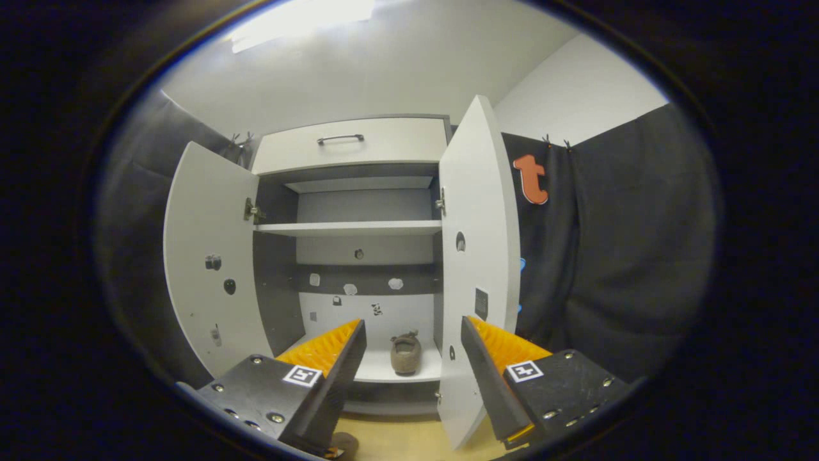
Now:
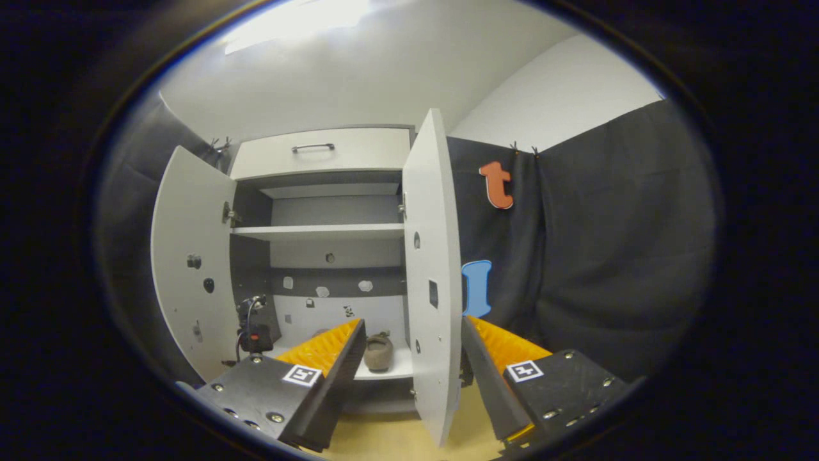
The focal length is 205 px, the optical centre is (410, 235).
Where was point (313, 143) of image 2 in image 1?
[340, 134]
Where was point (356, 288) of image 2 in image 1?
[386, 286]
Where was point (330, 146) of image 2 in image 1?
[359, 137]
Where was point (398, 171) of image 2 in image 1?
[434, 164]
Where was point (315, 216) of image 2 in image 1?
[343, 210]
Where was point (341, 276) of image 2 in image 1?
[370, 273]
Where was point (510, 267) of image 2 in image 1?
[543, 266]
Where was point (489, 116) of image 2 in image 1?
[517, 108]
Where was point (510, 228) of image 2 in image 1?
[544, 226]
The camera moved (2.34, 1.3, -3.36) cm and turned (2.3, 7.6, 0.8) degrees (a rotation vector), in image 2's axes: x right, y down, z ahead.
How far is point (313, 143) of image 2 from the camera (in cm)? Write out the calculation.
In image 1: (340, 134)
Lens distortion: too large to triangulate
Depth by eye ≈ 44.4 cm
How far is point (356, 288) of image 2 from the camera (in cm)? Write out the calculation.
In image 1: (386, 286)
Lens distortion: too large to triangulate
Depth by eye ≈ 68.5 cm
